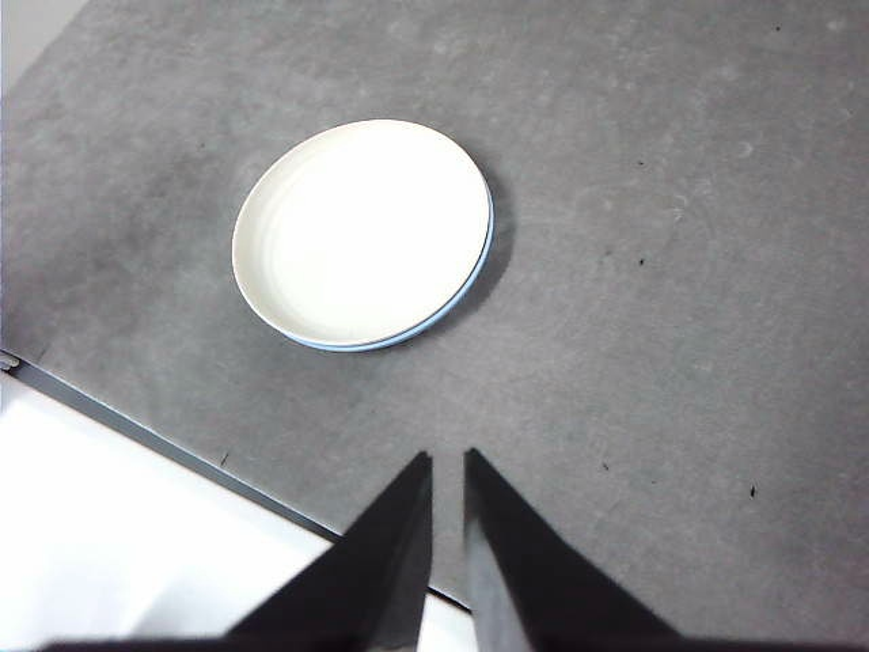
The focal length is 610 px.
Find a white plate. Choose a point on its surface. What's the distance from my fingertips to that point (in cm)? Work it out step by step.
Where the fingertips would meet: pixel (450, 471), depth ≈ 12.3 cm
White plate: pixel (363, 234), depth ≈ 48.8 cm
Ahead = object depth - fingertip depth = 48.8 - 12.3 = 36.5 cm
Right of the fingertips ≈ -6.6 cm
Down from the fingertips ≈ -10.1 cm
Distance = √(ahead² + right² + down²) = √(36.5² + (-6.6)² + (-10.1)²) = 38.4 cm
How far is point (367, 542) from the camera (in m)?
0.086
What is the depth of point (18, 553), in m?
0.451
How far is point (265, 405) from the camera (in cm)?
45.6
